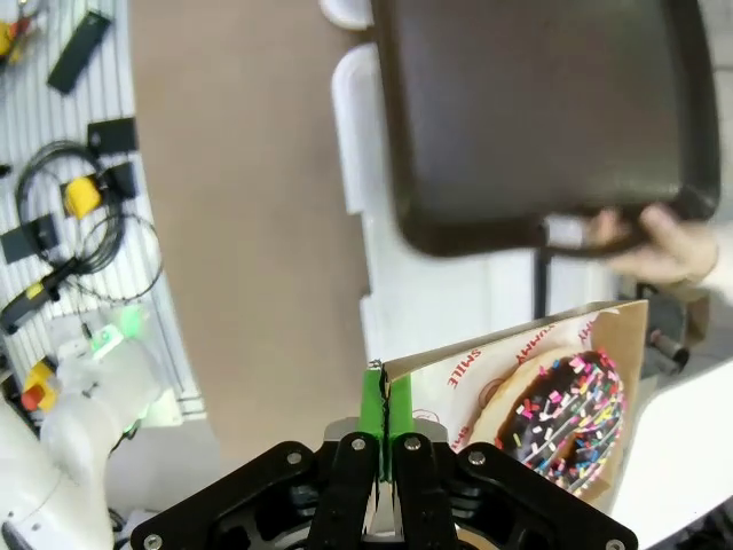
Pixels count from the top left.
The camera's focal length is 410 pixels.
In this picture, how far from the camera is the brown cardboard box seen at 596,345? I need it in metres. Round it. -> 0.18 meters.
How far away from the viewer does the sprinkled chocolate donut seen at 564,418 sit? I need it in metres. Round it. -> 0.16 meters or so.
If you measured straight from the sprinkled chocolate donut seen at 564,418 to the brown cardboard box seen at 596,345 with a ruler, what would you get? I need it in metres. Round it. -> Somewhere around 0.04 meters.
